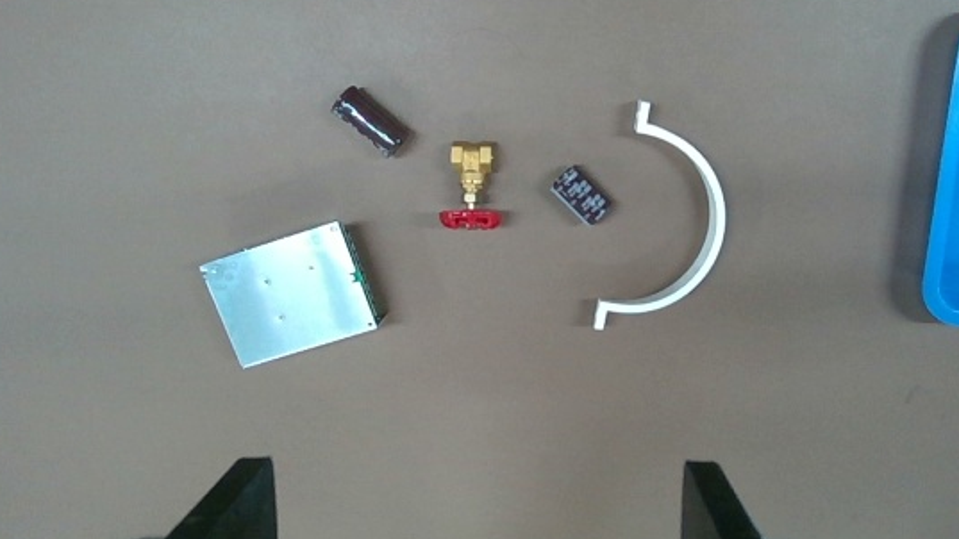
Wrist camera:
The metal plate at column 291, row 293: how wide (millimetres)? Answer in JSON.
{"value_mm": 132}
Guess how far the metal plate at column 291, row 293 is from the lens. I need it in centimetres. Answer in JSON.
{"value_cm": 59.2}
